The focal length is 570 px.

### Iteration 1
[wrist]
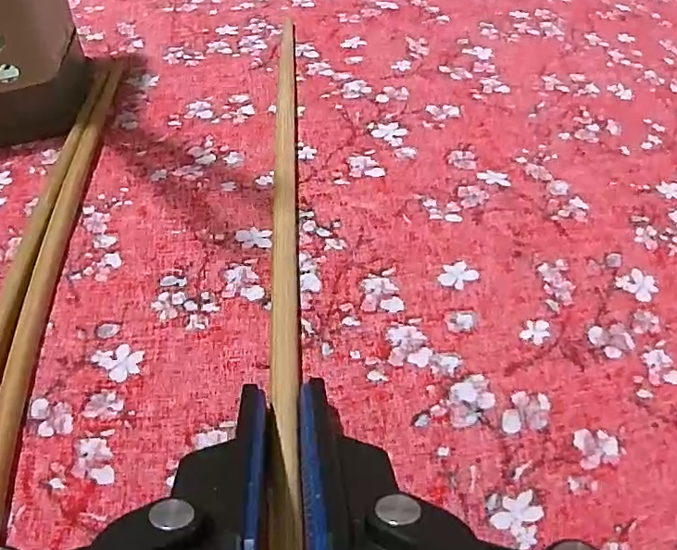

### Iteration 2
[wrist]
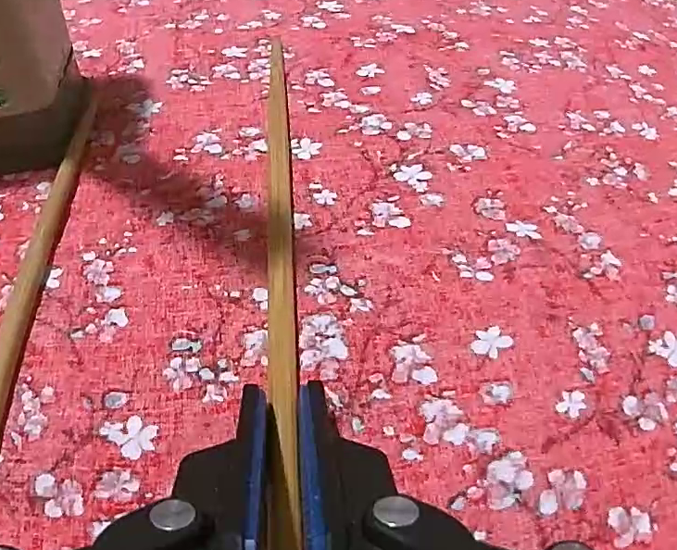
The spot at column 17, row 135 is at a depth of 0.18 m.
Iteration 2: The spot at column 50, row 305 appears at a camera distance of 0.15 m.
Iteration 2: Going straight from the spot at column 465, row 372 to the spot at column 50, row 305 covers 0.11 m.
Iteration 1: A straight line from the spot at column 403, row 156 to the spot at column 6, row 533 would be 0.16 m long.
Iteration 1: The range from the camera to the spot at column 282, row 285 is 0.15 m.
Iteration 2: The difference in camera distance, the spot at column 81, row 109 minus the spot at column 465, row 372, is 0.06 m.
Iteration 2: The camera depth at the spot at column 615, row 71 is 0.24 m.
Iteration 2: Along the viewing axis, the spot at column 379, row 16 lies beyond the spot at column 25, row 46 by 0.11 m.
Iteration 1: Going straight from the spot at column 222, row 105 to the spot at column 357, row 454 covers 0.16 m.
